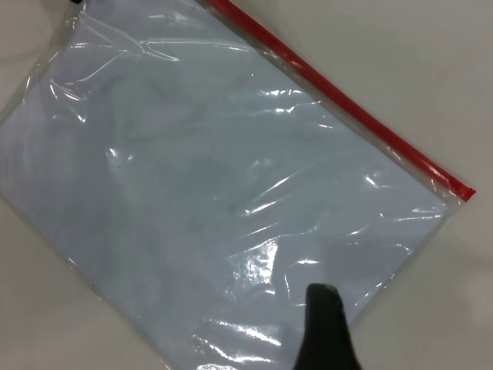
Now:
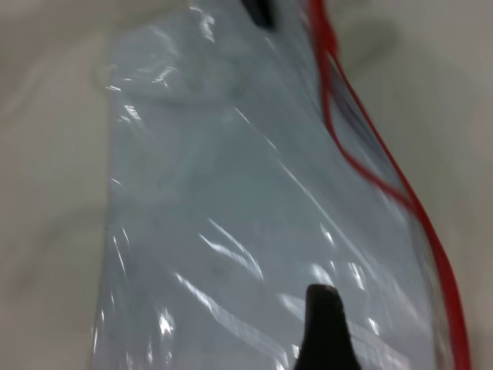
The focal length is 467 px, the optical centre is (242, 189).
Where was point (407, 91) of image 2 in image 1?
out of view
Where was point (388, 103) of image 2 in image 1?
out of view
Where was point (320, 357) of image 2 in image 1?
on the gripper
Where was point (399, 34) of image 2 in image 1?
out of view
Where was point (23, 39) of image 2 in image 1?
out of view
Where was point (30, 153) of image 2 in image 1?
out of view
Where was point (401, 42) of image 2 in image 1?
out of view
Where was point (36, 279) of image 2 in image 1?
out of view
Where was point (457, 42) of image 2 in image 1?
out of view
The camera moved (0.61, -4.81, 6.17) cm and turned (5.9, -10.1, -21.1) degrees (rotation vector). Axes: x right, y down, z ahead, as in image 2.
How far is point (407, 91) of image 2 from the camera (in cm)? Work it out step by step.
In image 1: out of view, so can't triangulate
Depth by eye ~ 32.3 cm
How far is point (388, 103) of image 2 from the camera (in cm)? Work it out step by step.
In image 1: out of view, so can't triangulate
Depth by eye ~ 32.3 cm
